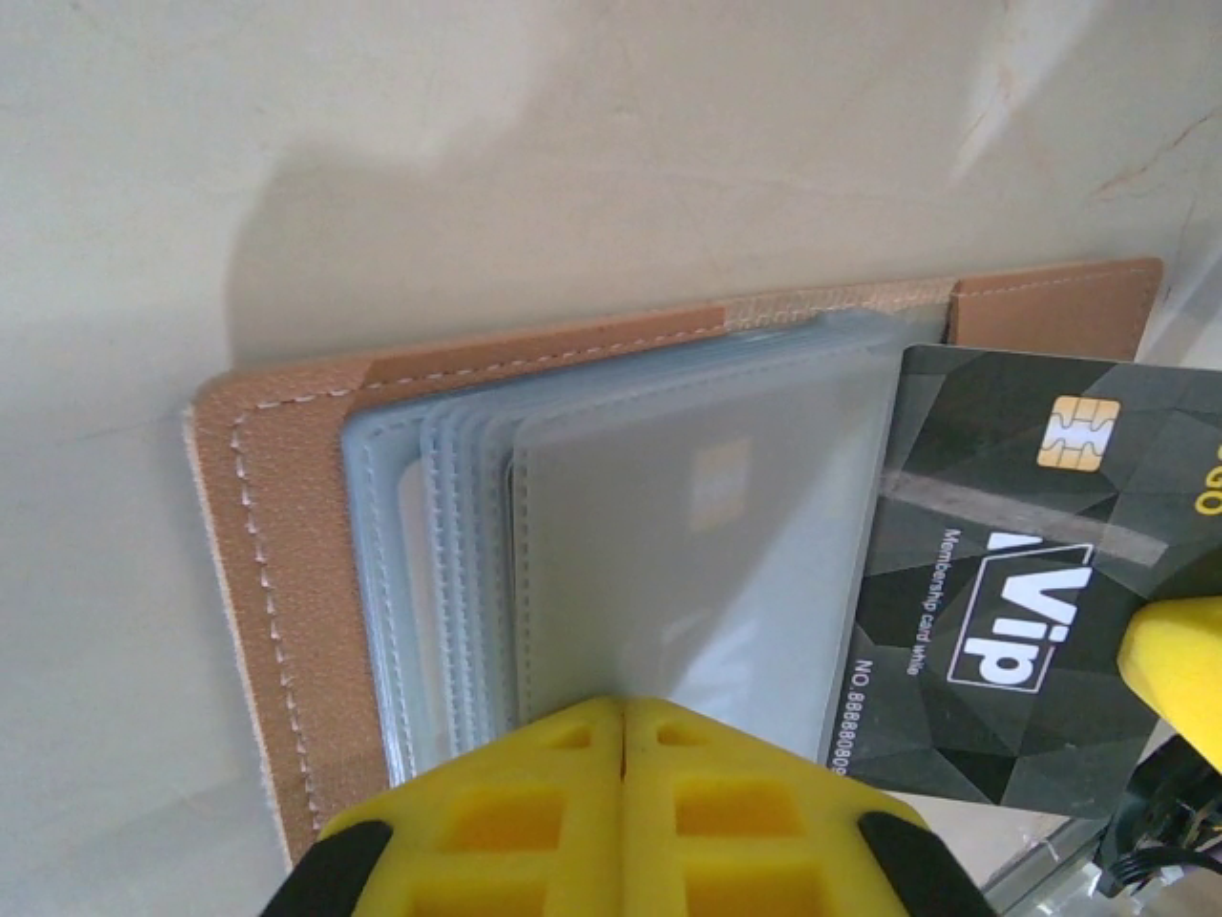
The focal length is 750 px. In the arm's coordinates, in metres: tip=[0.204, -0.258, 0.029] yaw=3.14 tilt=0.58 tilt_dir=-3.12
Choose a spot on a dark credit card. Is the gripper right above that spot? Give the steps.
Dark credit card: at (1011, 574)
Going straight down, the gripper lands at: (569, 675)
Offset right in the picture ≈ 0.063 m
Offset up in the picture ≈ 0.007 m
Picture right, in the arm's axes = (cos(yaw), sin(yaw)) = (cos(3.14), sin(3.14)) = (-1.000, 0.002)
Picture up, in the arm's axes = (-sin(yaw), cos(yaw)) = (-0.002, -1.000)
Move = offset right × picture right + offset up × picture up = 0.063 × (-1.000, 0.002) + 0.007 × (-0.002, -1.000) = (-0.063, -0.007) m
Target = tip + move = (0.204, -0.258) + (-0.063, -0.007) = (0.141, -0.265) m
Distance to move = √((-0.063)² + (-0.007)²) = 0.063 m
Lined up (within 0.02 m)? 0.063 ≥ 0.02, so no
